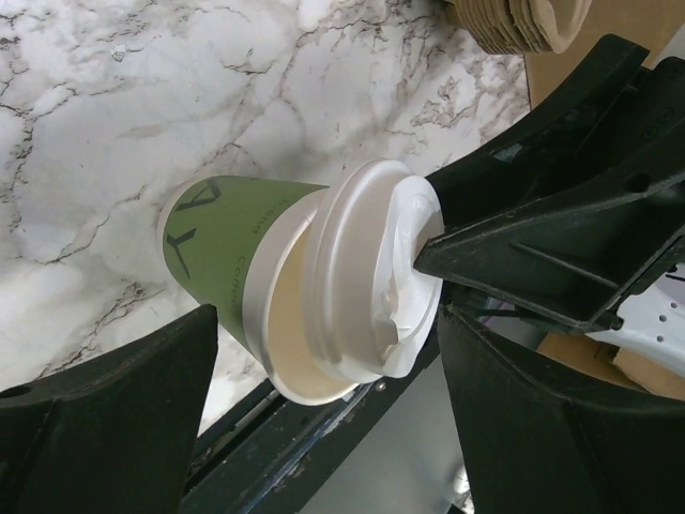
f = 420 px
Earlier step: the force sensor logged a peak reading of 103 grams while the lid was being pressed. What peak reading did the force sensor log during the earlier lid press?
103 grams

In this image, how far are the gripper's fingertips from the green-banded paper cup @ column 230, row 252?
4.4cm.

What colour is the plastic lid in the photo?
White

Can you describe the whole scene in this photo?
A green and white paper cup lies tilted with its white lid partly off, in front of a white marble-patterned surface with grey veins. Dark gripper fingers reach in from the bottom and right edges. Stacked brown items and brown cardboard-like material are visible at the upper right.

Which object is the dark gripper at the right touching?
The white cup lid

